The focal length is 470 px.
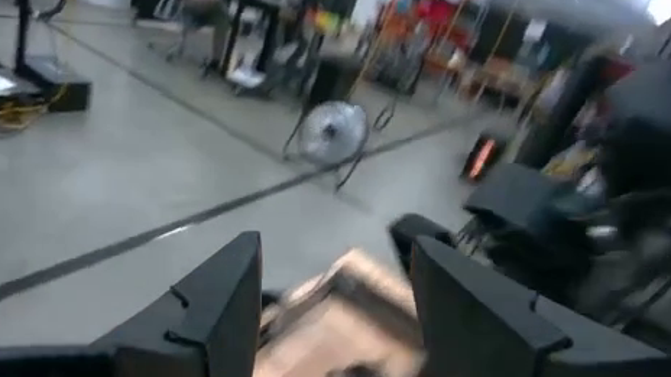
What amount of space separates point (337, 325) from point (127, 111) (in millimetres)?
3114

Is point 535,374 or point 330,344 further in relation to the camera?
point 330,344

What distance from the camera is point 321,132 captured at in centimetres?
344.5

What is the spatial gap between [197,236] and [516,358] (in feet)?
7.928

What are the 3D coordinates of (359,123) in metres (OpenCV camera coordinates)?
(0.166, -0.473, 3.410)

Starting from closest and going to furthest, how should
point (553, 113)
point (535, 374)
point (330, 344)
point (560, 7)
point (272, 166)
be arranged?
point (535, 374), point (330, 344), point (553, 113), point (272, 166), point (560, 7)

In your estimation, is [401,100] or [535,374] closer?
[535,374]

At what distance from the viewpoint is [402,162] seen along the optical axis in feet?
14.521

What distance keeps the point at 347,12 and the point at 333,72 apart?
2.939ft

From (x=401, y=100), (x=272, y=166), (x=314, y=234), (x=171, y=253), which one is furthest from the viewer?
(x=401, y=100)

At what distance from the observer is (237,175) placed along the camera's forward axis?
3092 mm

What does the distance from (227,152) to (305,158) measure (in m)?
0.665

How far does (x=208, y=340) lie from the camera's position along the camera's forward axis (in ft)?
0.203

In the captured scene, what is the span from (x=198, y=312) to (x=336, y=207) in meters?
3.105

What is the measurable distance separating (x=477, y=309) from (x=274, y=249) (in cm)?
245.8

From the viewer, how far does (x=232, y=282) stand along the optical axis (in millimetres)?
78

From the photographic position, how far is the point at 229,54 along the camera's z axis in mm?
4506

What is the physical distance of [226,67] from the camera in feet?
14.927

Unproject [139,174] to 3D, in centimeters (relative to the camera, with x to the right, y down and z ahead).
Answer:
(-116.4, -8.6, 269.6)

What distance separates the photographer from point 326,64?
14.503ft

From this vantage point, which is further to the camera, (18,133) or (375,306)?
(18,133)

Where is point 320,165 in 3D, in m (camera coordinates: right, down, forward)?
(-0.125, -0.182, 3.654)

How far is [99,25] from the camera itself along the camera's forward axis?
195.32 inches
